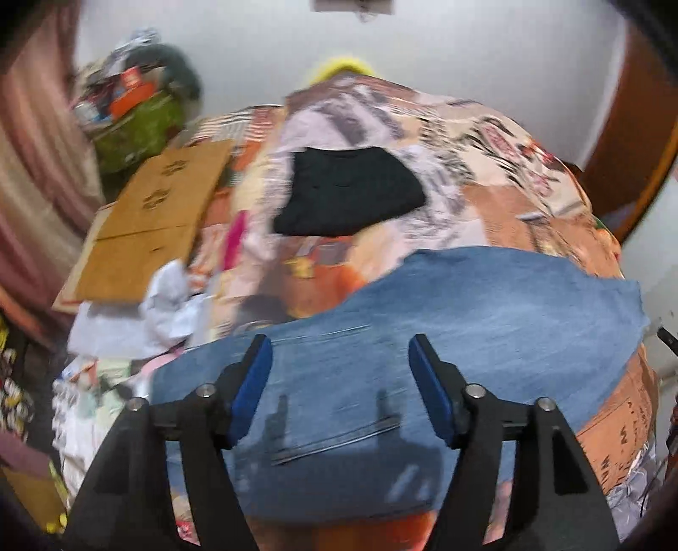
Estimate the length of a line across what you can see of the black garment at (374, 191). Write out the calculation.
Real span ~ 22.1 cm
Edges: (291, 192), (423, 191)
Span in pixels = sqrt((423 - 291)**2 + (192 - 191)**2) = 132 px
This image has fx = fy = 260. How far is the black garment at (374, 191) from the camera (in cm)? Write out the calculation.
Depth = focal length * real span / span in pixels = 260 * 22.1 / 132 = 43.5 cm
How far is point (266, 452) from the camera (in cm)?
16.6
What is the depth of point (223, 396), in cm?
7.0
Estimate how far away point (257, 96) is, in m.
1.22
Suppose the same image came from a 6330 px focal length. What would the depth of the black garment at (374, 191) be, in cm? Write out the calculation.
Depth = focal length * real span / span in pixels = 6330 * 22.1 / 132 = 1059.8 cm
